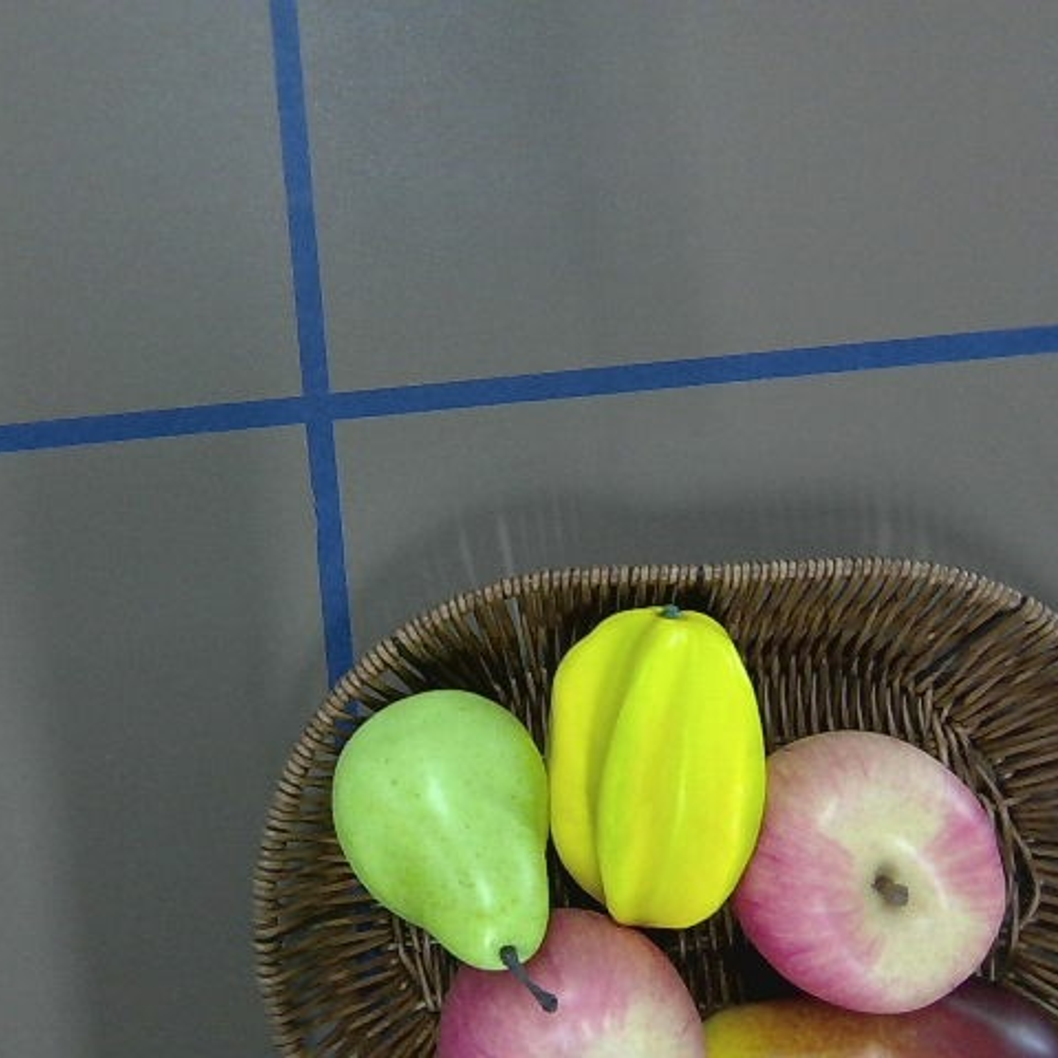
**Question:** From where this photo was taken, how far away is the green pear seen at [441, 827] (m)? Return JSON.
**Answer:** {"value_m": 0.300}

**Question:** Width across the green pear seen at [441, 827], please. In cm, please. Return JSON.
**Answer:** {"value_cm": 6.8}

